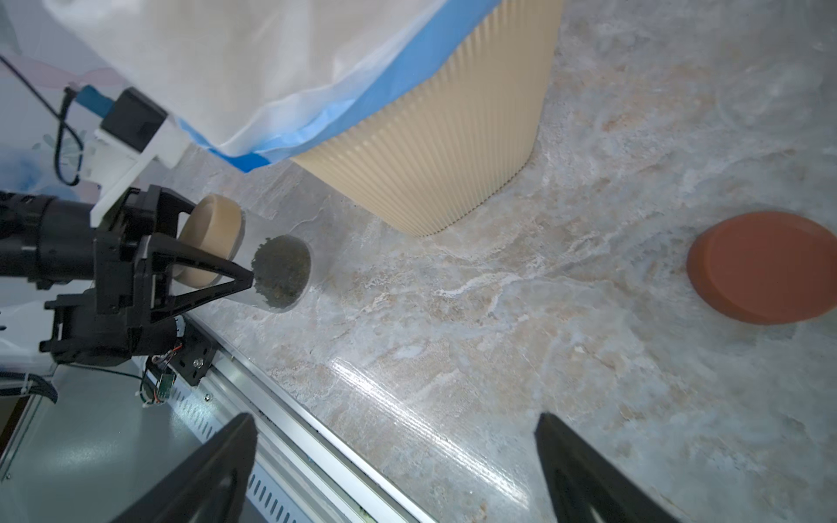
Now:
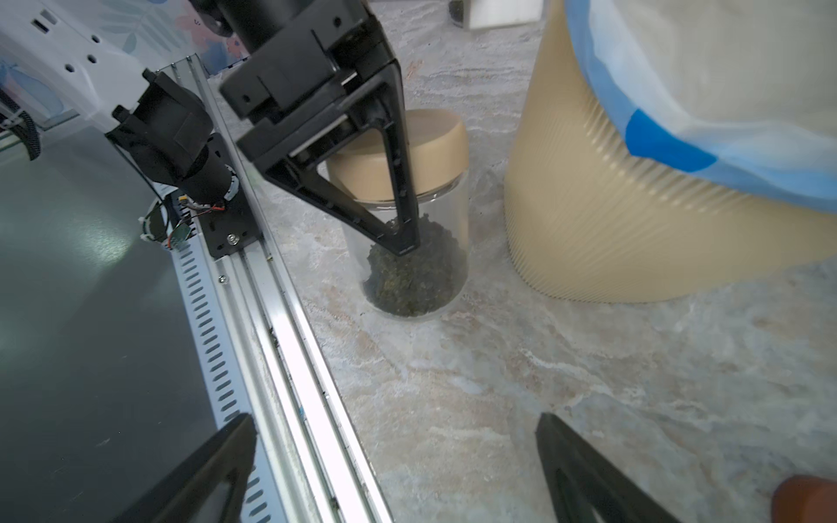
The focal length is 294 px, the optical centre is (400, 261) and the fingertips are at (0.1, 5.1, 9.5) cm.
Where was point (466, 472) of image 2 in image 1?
[440, 420]
